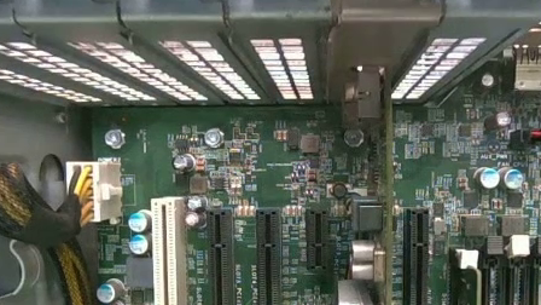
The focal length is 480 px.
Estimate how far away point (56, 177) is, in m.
0.19
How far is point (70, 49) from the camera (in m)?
0.11
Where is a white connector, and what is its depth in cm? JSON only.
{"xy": [106, 171], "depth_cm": 18.8}
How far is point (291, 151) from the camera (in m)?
0.20
